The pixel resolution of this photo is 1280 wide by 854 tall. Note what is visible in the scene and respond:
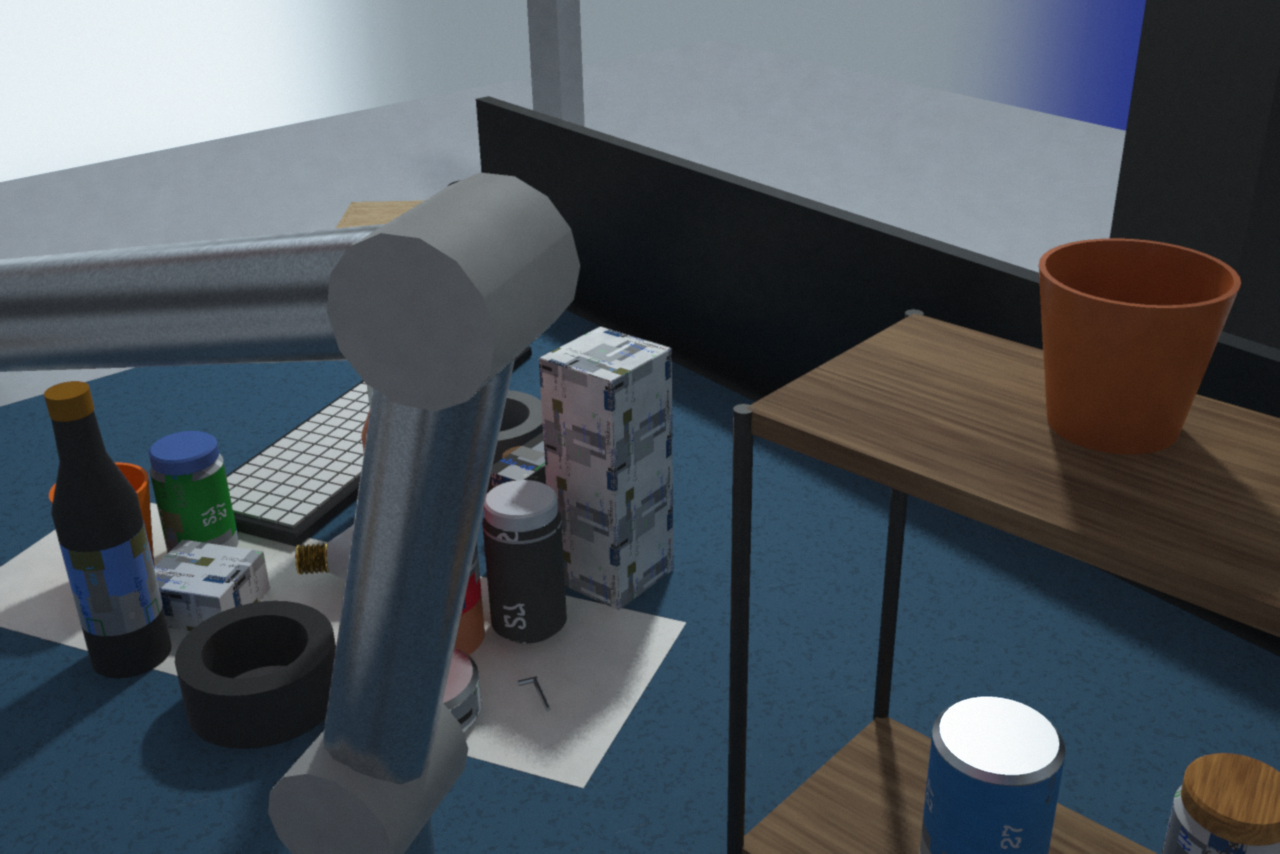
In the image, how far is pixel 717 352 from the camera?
1467mm

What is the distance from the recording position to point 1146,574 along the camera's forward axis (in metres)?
0.56

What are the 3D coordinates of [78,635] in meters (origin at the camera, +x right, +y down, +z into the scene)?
(-0.451, 0.167, 1.064)

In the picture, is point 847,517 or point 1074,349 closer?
point 1074,349

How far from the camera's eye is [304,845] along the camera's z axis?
69.1cm

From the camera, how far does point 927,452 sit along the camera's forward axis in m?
0.65

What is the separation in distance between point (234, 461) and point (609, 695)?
1.738ft

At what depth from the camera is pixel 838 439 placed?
25.96 inches

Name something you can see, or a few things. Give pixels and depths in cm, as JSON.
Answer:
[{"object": "box", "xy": [208, 581], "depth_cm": 105.9}, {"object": "bottle", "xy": [104, 543], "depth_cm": 96.1}]

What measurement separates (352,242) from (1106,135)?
531.7 centimetres

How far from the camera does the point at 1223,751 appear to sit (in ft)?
3.02

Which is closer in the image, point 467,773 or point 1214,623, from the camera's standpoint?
point 467,773

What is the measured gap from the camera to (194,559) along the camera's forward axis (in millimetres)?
1088

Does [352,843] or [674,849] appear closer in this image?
[352,843]

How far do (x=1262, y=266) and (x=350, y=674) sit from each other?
6.942 feet

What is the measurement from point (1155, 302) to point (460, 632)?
57.2 centimetres

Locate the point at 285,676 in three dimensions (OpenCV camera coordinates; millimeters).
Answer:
(-250, 176, 936)

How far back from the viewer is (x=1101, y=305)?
23.62 inches
